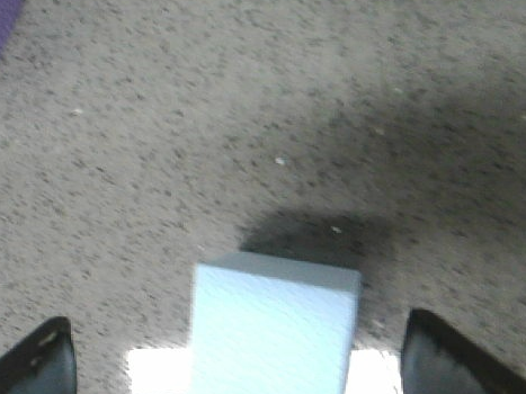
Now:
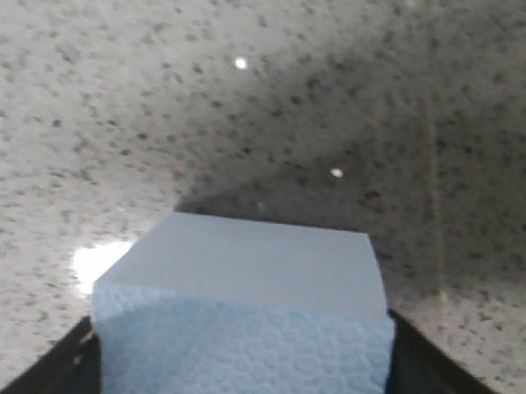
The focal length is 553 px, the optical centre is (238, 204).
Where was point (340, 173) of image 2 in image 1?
[338, 230]
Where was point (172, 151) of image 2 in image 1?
[235, 212]
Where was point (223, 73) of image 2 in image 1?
[269, 167]
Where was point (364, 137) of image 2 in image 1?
[353, 208]
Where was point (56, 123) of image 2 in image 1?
[167, 193]
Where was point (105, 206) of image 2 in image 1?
[191, 245]
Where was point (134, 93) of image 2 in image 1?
[215, 177]
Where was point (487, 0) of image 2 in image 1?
[424, 132]
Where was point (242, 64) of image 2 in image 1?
[281, 162]
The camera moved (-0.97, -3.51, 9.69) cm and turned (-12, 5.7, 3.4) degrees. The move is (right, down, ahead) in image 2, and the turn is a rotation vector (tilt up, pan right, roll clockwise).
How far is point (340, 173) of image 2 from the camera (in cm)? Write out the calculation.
Match in image 1: (338, 230)
Lens distortion: small
Without the rotation = (338, 230) rotated by (12, -5.7, -3.4) degrees = (281, 109)
Disparity in y = 109 − 173 = -64 px
Pixels from centre = 109 − 204 = -95 px
Depth = (focal length × move down − pixels from centre × move ahead) ÷ disparity = (553 × (-3.51) − (-95) × 9.69) ÷ (-64) = (-1941.03 − (-920.55)) ÷ (-64) = -1020.48 ÷ (-64) = 15.9 cm
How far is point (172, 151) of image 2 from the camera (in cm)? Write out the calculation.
Match in image 1: (235, 212)
Lens distortion: small
Without the rotation = (235, 212) rotated by (12, -5.7, -3.4) degrees = (176, 96)
Disparity in y = 96 − 151 = -55 px
Pixels from centre = 96 − 204 = -108 px
Depth = (focal length × move down − pixels from centre × move ahead) ÷ disparity = (553 × (-3.51) − (-108) × 9.69) ÷ (-55) = (-1941.03 − (-1046.52)) ÷ (-55) = -894.51 ÷ (-55) = 16.3 cm
